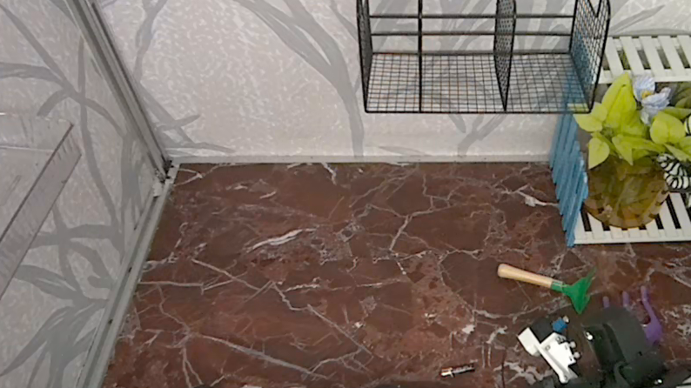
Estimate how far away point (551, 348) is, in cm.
83.8
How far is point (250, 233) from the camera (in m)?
1.13
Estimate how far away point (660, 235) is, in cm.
110.5
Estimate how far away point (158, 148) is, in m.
1.23
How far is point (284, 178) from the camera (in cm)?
121.5
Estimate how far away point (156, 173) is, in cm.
125.5
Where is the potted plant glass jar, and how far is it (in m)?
(654, 144), 0.917 m
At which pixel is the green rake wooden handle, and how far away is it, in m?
(577, 290), 1.045 m
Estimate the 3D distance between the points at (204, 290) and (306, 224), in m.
0.20
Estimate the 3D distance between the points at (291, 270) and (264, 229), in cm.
10.8
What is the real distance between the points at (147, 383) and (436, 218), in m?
0.53
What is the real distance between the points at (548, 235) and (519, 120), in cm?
23.6
